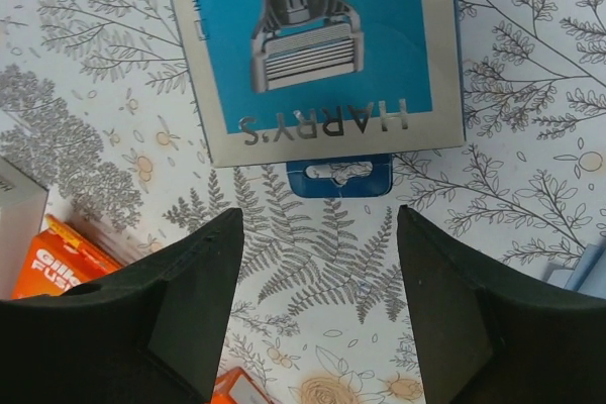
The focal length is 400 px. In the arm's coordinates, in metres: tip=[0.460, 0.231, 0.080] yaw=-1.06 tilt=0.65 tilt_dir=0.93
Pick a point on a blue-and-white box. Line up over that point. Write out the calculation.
Blue-and-white box: at (317, 22)
Going straight down, the gripper lands at: (346, 184)
Offset right in the picture ≈ -0.007 m
Offset up in the picture ≈ 0.071 m
Picture right, in the arm's axes = (cos(yaw), sin(yaw)) = (cos(-1.06), sin(-1.06)) = (0.489, -0.872)
Picture up, in the arm's axes = (-sin(yaw), cos(yaw)) = (0.872, 0.489)
Move = offset right · picture right + offset up · picture up = -0.007 · (0.489, -0.872) + 0.071 · (0.872, 0.489) = (0.058, 0.041) m
Target = tip + move = (0.460, 0.231) + (0.058, 0.041) = (0.518, 0.272) m
Length of the move = √(0.058² + 0.041²) = 0.071 m
Already lined up (within 0.02 m)? 0.071 ≥ 0.02, so no
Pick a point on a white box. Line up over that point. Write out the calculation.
White box: at (23, 197)
Going straight down, the gripper lands at: (346, 184)
Offset right in the picture ≈ -0.223 m
Offset up in the picture ≈ -0.034 m
Picture right, in the arm's axes = (cos(yaw), sin(yaw)) = (cos(-1.06), sin(-1.06)) = (0.489, -0.872)
Picture up, in the arm's axes = (-sin(yaw), cos(yaw)) = (0.872, 0.489)
Move = offset right · picture right + offset up · picture up = -0.223 · (0.489, -0.872) + (-0.034) · (0.872, 0.489) = (-0.139, 0.178) m
Target = tip + move = (0.460, 0.231) + (-0.139, 0.178) = (0.321, 0.409) m
Length of the move = √((-0.139)² + 0.178²) = 0.226 m
Already lined up (within 0.02 m)? 0.226 ≥ 0.02, so no
